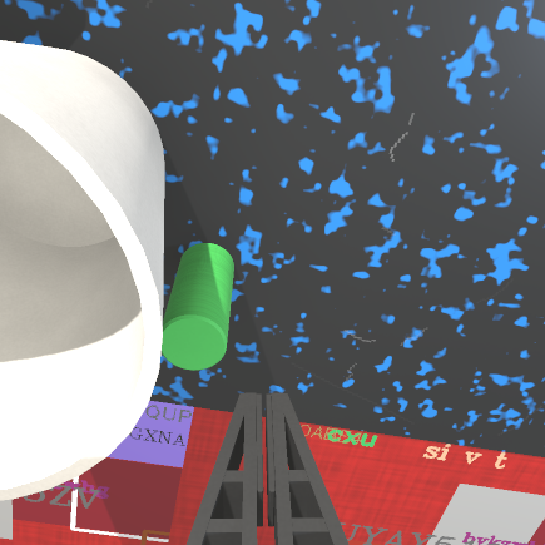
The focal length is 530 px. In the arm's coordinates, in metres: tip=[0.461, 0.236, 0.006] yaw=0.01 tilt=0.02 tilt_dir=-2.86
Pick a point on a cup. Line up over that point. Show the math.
Cup: at (3, 264)
Spot straight below the gripper: (263, 256)
Error right in the picture ≈ -0.078 m
Error up in the picture ≈ 0.006 m
Picture right, in the arm's axes = (cos(yaw), sin(yaw)) = (cos(0.01), sin(0.01)) = (1.000, 0.010)
Picture up, in the arm's axes = (-sin(yaw), cos(yaw)) = (-0.010, 1.000)
Move = error right × picture right + error up × picture up = -0.078 × (1.000, 0.010) + 0.006 × (-0.010, 1.000) = (-0.078, 0.005) m
Goal = tip + move = (0.461, 0.236) + (-0.078, 0.005) = (0.383, 0.241) m
Distance to move = √((-0.078)² + 0.005²) = 0.078 m
Lined up to begin with (within 0.02 m)? 0.078 ≥ 0.02, so no
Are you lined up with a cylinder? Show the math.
Cylinder: at (199, 308)
Spot straight below the gripper: (263, 256)
Error right in the picture ≈ -0.017 m
Error up in the picture ≈ 0.005 m (measured in the arm's xy plane; from this camera angle, the point appears below the landing spot)
Picture right, in the arm's axes = (cos(yaw), sin(yaw)) = (cos(0.01), sin(0.01)) = (1.000, 0.010)
Picture up, in the arm's axes = (-sin(yaw), cos(yaw)) = (-0.010, 1.000)
Move = error right × picture right + error up × picture up = -0.017 × (1.000, 0.010) + 0.005 × (-0.010, 1.000) = (-0.017, 0.005) m
Goal = tip + move = (0.461, 0.236) + (-0.017, 0.005) = (0.444, 0.241) m
Distance to move = √((-0.017)² + 0.005²) = 0.018 m
Lined up (within 0.02 m)? 0.018 < 0.02, so yes
